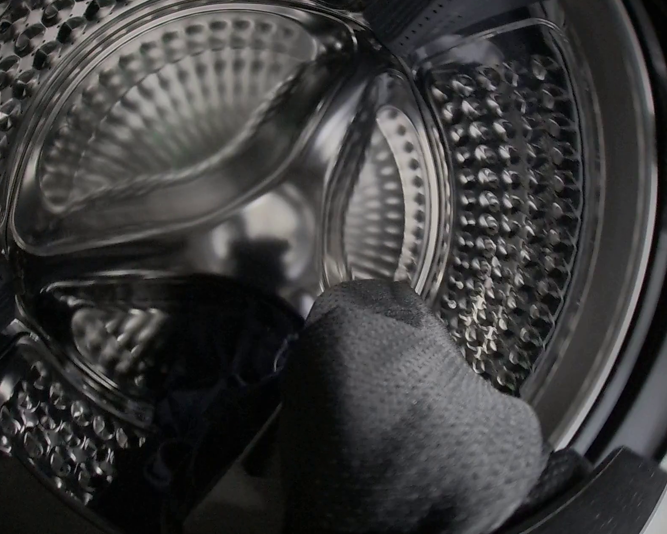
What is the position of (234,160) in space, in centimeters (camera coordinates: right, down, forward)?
(-7.2, -8.0, 14.5)

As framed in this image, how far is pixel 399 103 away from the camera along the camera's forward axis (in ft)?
0.744

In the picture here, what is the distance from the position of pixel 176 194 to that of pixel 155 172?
2.5 cm

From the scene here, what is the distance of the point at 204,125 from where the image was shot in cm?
13.6

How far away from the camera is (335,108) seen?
0.182 meters

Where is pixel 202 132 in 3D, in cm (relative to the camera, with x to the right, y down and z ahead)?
(-9.7, -10.5, 13.6)

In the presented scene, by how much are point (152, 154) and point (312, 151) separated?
0.128 meters

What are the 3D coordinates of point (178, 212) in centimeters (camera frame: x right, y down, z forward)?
(-11.4, -4.3, 13.8)

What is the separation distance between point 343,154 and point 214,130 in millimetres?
114

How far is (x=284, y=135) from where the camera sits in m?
0.158

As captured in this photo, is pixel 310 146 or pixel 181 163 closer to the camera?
pixel 181 163

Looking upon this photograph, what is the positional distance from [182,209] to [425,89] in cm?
29.3

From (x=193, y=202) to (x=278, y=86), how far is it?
12.5 cm

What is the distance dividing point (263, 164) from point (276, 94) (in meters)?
0.070

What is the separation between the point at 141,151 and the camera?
0.120 metres

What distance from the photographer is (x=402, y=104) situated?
228 mm

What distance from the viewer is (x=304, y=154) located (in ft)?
0.558

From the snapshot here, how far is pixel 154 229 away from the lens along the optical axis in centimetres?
13.5

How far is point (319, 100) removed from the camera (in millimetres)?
174
